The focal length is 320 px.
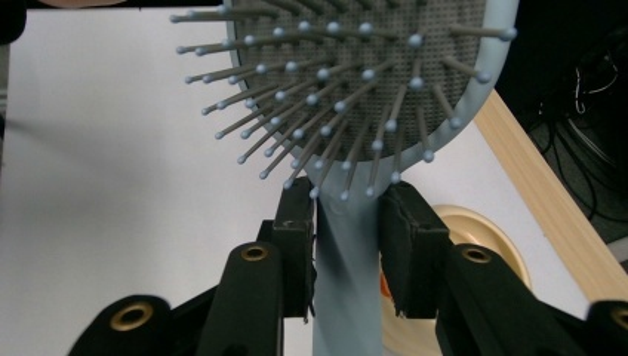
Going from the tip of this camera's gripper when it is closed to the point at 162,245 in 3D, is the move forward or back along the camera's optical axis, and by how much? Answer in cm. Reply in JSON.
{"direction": "forward", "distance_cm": 16.4}

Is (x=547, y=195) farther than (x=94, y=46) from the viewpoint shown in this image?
Yes

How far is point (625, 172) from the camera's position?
1349mm

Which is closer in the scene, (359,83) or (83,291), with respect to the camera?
(359,83)

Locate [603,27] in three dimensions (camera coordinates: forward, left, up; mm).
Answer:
(973, -879, 456)

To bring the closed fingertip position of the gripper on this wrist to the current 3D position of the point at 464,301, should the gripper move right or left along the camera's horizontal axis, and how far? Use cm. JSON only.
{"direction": "right", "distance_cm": 1.8}

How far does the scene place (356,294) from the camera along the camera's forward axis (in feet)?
0.266

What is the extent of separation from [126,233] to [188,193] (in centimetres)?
6.1

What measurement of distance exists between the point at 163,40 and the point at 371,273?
0.406 meters

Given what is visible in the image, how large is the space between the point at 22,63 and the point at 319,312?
425 mm

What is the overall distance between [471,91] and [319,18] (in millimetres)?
38

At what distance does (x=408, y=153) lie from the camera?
0.083 meters

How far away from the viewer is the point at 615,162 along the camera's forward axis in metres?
1.388

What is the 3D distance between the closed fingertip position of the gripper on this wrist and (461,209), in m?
0.153

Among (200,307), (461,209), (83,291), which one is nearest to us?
(200,307)

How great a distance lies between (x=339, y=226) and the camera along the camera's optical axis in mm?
85

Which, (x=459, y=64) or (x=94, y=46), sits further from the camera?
(x=94, y=46)

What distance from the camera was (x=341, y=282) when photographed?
0.082 m

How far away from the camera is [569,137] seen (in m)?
1.468

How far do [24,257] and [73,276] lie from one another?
0.136ft

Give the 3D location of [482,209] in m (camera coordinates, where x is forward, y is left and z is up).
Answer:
(0.353, -0.185, -0.035)

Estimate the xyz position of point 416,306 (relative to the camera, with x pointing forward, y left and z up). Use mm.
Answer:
(73, -23, -29)

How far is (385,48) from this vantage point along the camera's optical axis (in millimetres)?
72

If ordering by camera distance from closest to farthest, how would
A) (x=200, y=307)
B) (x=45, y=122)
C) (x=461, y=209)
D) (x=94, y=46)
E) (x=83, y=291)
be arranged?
1. (x=200, y=307)
2. (x=461, y=209)
3. (x=83, y=291)
4. (x=45, y=122)
5. (x=94, y=46)

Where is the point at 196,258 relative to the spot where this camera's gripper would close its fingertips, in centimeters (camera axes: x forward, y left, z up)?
(16.4, 11.0, -6.3)

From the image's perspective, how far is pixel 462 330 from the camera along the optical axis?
0.061 metres

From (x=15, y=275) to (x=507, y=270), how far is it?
33.1cm
